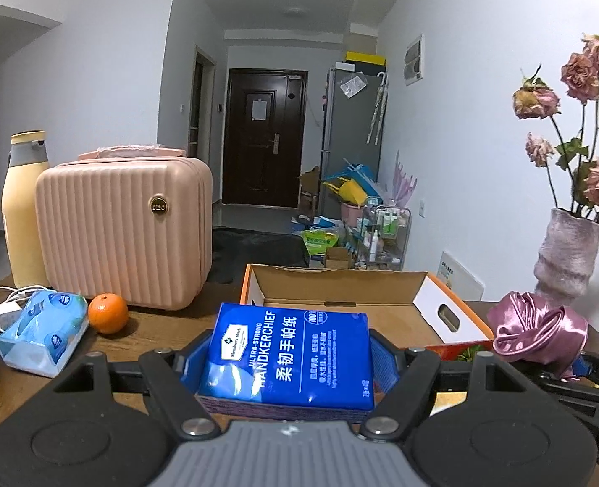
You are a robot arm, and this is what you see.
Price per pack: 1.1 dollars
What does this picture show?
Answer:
It shows a gripper holding a packet over a cluttered table inside a home.
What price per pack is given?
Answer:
1.1 dollars
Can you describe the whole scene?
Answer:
A black gripper holds a blue packet above a cluttered wooden table, with a pink case, a fruit, an open cardboard box and a vase of flowers around it. Behind the table, a room with pale walls leads back to a dark door, with a tall grey cabinet or fridge and assorted household items beside the way.
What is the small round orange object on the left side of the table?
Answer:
An orange or similar citrus fruit
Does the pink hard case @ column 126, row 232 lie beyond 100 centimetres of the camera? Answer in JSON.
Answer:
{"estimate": false}
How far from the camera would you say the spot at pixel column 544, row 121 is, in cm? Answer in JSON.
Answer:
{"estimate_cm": 72.5}
